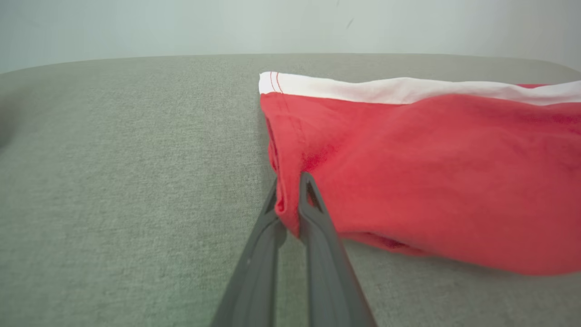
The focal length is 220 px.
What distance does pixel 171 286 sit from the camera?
4.34 inches

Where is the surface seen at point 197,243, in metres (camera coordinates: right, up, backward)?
(-0.052, -0.038, -0.123)

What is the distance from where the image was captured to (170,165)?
0.503ft

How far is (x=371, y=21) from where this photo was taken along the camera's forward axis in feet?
1.482

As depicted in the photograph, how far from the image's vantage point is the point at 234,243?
12.4 cm

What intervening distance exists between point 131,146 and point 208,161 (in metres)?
0.062

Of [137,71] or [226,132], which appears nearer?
[226,132]

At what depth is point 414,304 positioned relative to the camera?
11.4cm

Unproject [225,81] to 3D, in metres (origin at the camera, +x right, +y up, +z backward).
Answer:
(-0.068, 0.097, -0.229)

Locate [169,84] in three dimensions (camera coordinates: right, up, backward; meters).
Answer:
(-0.124, 0.092, -0.221)

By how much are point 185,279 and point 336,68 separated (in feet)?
0.894

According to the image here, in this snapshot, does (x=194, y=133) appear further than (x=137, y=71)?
No

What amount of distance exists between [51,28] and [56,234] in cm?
49.1

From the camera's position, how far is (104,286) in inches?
4.25

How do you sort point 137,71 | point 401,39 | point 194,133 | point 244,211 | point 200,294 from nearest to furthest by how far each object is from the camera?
1. point 200,294
2. point 244,211
3. point 194,133
4. point 137,71
5. point 401,39

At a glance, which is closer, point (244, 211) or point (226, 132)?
point (244, 211)

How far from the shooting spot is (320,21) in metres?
0.437

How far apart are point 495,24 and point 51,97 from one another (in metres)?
0.817

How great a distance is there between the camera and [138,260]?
4.56 inches

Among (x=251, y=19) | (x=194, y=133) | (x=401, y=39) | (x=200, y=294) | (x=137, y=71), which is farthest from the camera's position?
(x=401, y=39)

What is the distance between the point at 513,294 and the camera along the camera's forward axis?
117mm

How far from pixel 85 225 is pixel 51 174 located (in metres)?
0.057

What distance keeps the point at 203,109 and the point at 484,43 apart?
69.6 centimetres
